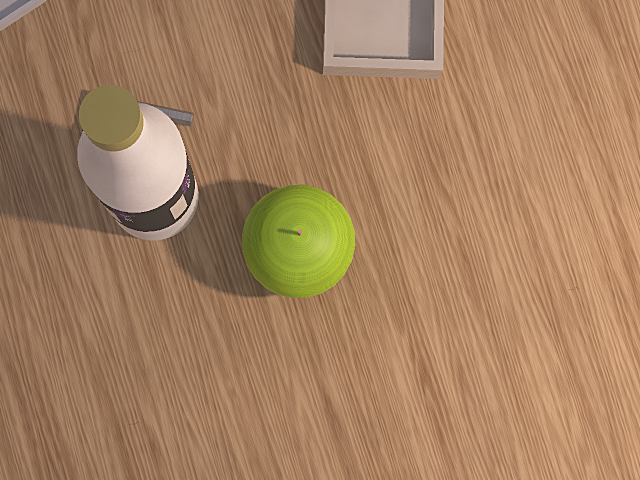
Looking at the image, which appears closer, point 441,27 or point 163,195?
point 163,195

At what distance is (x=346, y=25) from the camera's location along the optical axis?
0.872 metres

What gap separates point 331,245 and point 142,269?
0.454 ft

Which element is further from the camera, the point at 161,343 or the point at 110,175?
the point at 161,343

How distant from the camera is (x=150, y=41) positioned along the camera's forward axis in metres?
0.869

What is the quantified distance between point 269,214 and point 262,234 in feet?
0.044

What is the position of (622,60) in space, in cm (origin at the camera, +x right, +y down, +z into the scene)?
(20.9, -12.4, 87.9)

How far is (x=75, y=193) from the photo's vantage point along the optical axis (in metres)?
0.852

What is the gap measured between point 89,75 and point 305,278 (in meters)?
0.213

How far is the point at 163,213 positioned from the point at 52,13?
0.197 m

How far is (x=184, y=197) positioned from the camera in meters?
0.775

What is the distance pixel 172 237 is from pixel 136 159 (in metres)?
0.186

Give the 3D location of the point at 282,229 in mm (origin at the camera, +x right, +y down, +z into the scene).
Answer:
(-23, -7, 787)

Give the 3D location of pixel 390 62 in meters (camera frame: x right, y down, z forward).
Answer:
(0.047, -0.119, 0.850)

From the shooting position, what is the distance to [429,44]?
87.2 centimetres

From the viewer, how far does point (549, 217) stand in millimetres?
861

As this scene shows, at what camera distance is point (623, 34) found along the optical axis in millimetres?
881

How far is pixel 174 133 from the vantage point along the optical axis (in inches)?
28.01

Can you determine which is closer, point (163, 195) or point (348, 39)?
point (163, 195)

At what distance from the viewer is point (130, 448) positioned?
0.830 meters

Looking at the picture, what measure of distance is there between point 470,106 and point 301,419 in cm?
24.1
